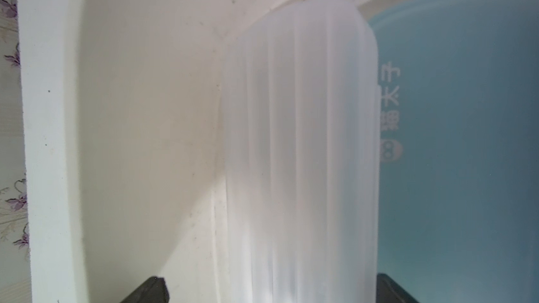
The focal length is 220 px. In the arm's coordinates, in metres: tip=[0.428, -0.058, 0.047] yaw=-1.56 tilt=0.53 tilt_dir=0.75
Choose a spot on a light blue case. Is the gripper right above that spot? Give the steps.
Light blue case: pixel (480, 47)
Going straight down, the gripper lands at: (290, 251)
Offset right in the image ≈ 0.078 m
Offset up in the image ≈ 0.094 m
Image right, in the arm's axes = (cos(yaw), sin(yaw)) = (cos(-1.56), sin(-1.56)) = (0.011, -1.000)
Image up, in the arm's axes = (-sin(yaw), cos(yaw)) = (1.000, 0.011)
Move = offset right · image right + offset up · image up = 0.078 · (0.011, -1.000) + 0.094 · (1.000, 0.011) = (0.095, -0.077) m
Goal = tip + move = (0.428, -0.058) + (0.095, -0.077) = (0.523, -0.135) m
Length of the move = √(0.095² + (-0.077)²) = 0.122 m
Lined up (within 0.02 m)? 0.122 ≥ 0.02, so no
